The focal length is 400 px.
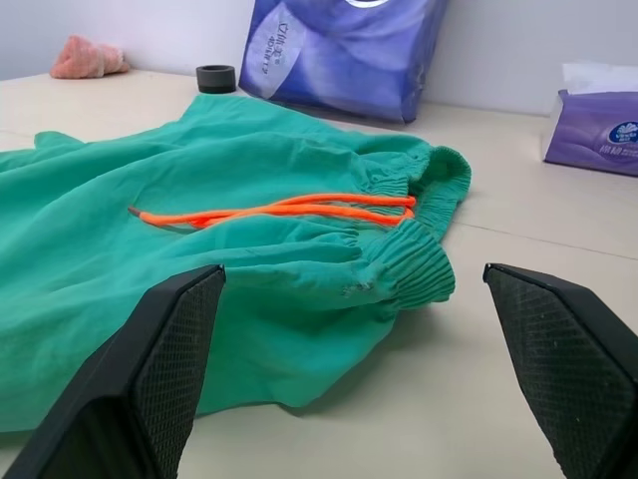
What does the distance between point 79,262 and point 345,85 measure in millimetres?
368

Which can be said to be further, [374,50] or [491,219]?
[374,50]

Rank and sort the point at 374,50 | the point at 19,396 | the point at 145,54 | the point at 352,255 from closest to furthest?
the point at 19,396, the point at 352,255, the point at 374,50, the point at 145,54

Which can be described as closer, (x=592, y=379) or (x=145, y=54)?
(x=592, y=379)

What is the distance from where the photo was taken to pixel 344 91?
476 mm

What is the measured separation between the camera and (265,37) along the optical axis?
1.693 ft

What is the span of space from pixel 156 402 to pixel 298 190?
0.789 ft

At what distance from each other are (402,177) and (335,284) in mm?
163

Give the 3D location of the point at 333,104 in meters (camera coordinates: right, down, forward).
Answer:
(0.023, -0.170, 0.491)

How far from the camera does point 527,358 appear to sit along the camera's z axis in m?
0.08

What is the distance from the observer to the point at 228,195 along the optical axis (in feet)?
0.96

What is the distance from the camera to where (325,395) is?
0.518ft

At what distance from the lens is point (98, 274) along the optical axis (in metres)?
0.20

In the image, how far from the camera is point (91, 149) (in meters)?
0.30

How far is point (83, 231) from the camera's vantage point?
0.779 ft

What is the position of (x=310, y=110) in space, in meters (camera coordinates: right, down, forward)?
(-0.006, -0.174, 0.527)

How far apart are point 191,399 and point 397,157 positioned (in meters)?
0.29

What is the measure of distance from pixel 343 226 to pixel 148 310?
17.5 cm

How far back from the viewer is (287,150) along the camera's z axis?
0.984ft

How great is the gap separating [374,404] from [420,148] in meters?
0.26

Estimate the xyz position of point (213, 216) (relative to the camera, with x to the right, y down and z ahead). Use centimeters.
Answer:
(-6.4, -1.5, 25.0)

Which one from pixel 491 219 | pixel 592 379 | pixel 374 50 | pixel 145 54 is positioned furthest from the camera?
pixel 145 54
